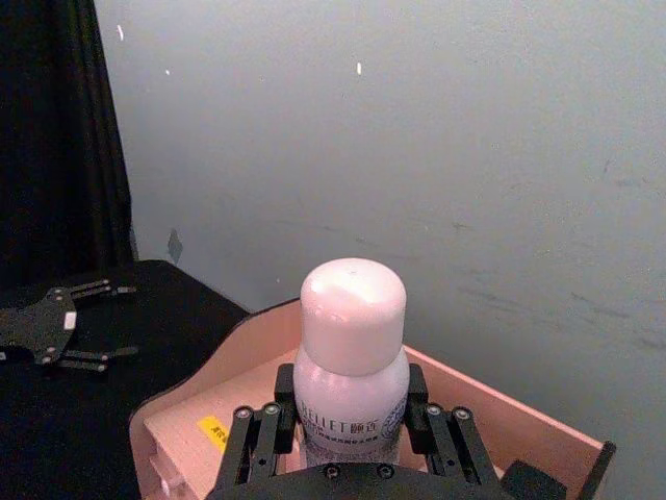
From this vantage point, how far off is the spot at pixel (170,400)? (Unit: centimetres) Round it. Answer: 34 centimetres.
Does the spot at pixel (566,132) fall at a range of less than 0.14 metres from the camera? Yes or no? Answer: no
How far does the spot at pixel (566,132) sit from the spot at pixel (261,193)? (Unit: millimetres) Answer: About 396 millimetres, straight-line.
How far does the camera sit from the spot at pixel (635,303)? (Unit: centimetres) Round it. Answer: I'd estimate 29 centimetres.
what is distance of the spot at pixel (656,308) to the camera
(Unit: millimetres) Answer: That's 287 millimetres.
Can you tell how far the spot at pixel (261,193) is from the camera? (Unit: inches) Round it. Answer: Depth: 23 inches.
